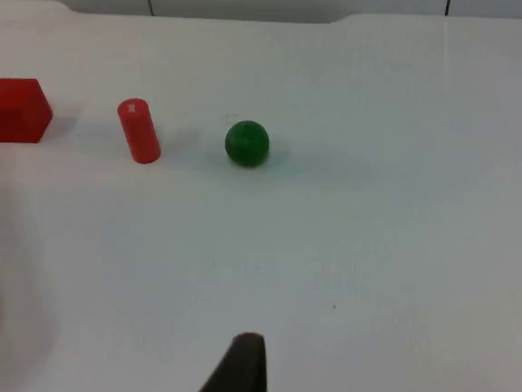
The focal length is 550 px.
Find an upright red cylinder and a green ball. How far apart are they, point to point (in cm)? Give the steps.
Upright red cylinder: at (138, 131), depth ~ 52.9 cm
Green ball: at (246, 142), depth ~ 52.9 cm
Difference across the image ~ 10.3 cm
Depth difference = 52.9 - 52.9 = 0.0 cm
Distance = sqrt(difference across the image**2 + depth difference**2) = sqrt(10.3**2 + 0.0**2) = 10.3 cm
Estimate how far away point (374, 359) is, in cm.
41.2
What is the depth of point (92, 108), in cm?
62.4
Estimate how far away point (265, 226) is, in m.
0.501
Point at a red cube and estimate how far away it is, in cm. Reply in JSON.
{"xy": [23, 109], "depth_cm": 55.8}
